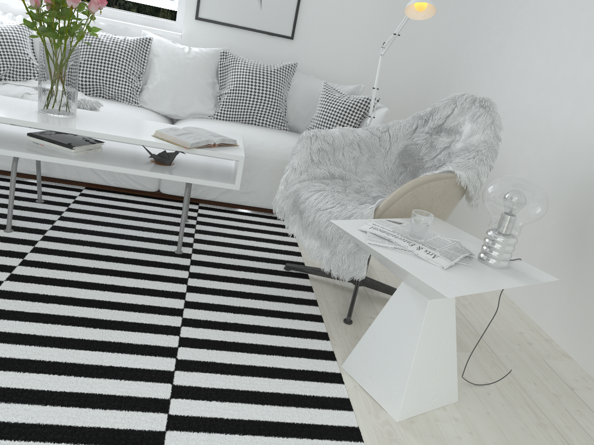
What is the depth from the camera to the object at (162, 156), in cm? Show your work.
Edge pixels: (142, 146), (183, 152)
Actual size across the view ≈ 19.3 cm
Apparent size = sqrt((183 - 142)^2 + (152 - 146)^2) = 41 px
Focal length ≈ 510 px
Distance = focal length * actual size / apparent size = 510 * 19.3 / 41 = 240.1 cm
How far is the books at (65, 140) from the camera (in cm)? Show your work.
Edge pixels: (27, 135), (101, 146)
Actual size across the view ≈ 34.7 cm
Apparent size = sqrt((101 - 27)^2 + (146 - 135)^2) = 75 px
Distance = focal length * actual size / apparent size = 510 * 34.7 / 75 = 236.0 cm
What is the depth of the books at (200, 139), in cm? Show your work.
Edge pixels: (155, 137), (231, 137)
Actual size across the view ≈ 35.1 cm
Apparent size = 231 - 155 = 76 px
Distance = focal length * actual size / apparent size = 510 * 35.1 / 76 = 235.5 cm
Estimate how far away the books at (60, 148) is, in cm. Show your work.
Edge pixels: (29, 141), (102, 147)
Actual size across the view ≈ 33.9 cm
Apparent size = sqrt((102 - 29)^2 + (147 - 141)^2) = 73 px
Distance = focal length * actual size / apparent size = 510 * 33.9 / 73 = 236.8 cm
